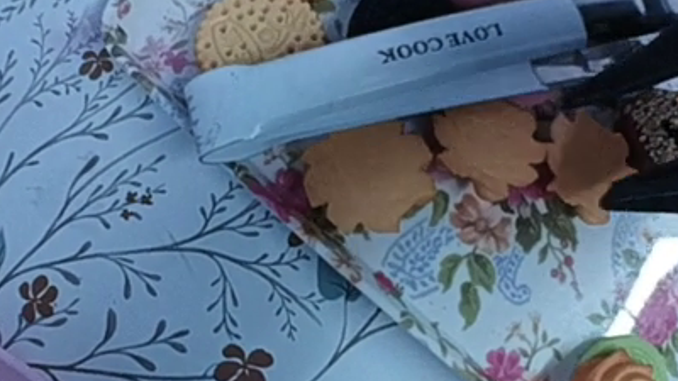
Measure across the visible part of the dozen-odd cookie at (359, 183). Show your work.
Actual size ≈ 4.0 cm
Opposite edges: (307, 194), (425, 170)
Size in pixels = √((425 − 307)² + (194 − 170)²) = 120 px
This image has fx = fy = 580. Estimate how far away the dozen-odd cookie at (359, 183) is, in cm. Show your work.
Depth = focal length × actual size / size in pixels = 580 × 4.0 / 120 = 19.3 cm
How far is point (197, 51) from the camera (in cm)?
19.1
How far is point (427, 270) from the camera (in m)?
0.202
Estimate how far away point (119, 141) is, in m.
0.190
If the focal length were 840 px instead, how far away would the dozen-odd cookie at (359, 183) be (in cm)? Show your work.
Depth = focal length × actual size / size in pixels = 840 × 4.0 / 120 = 28.0 cm
